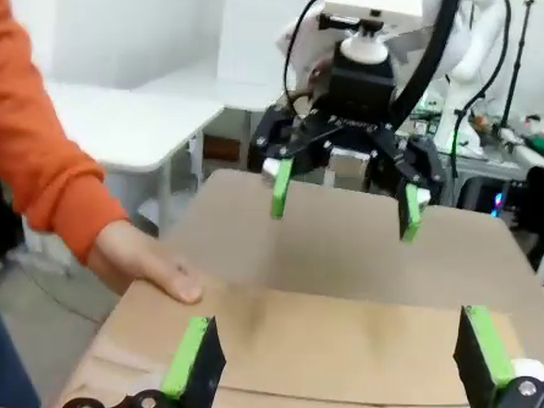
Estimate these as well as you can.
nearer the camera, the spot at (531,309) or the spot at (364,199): the spot at (531,309)
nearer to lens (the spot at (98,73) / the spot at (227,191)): the spot at (227,191)
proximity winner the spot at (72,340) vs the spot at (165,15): the spot at (72,340)
